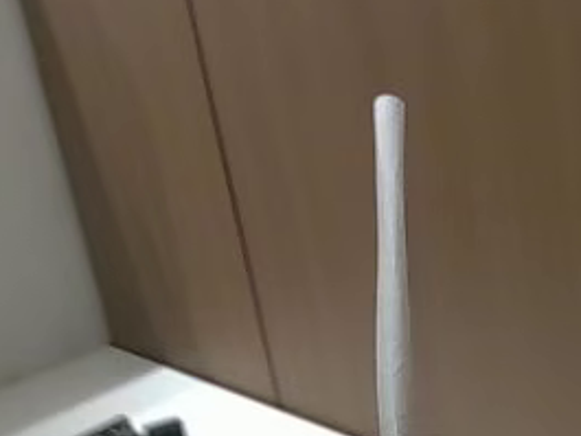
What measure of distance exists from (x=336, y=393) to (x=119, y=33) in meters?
0.393

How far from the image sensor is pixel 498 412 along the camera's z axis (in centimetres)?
54.8

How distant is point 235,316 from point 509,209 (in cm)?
37.1

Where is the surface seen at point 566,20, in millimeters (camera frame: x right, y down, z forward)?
(137, -98, 426)

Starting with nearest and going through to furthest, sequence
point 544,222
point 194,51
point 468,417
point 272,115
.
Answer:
1. point 544,222
2. point 468,417
3. point 272,115
4. point 194,51

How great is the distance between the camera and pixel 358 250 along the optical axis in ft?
2.040

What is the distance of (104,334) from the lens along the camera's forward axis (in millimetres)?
1082

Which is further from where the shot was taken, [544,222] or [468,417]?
[468,417]

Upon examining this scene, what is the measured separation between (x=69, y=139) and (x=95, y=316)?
0.734ft

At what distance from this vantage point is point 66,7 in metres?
0.905

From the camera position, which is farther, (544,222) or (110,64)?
(110,64)

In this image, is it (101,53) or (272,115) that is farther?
(101,53)

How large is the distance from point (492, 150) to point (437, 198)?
0.198 ft

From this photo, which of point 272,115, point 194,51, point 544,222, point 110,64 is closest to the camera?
point 544,222

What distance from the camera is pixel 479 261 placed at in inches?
20.63

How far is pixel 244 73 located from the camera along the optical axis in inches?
26.72

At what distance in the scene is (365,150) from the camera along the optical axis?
58.1 cm

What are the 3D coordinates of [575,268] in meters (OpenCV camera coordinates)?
(0.157, 0.028, 0.464)

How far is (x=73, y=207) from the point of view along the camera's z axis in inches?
41.48

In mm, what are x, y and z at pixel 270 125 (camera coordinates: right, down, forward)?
(-14, -70, 668)

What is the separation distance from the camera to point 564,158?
0.450 m

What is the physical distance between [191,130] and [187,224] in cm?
10.3

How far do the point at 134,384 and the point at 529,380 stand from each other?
0.514 m
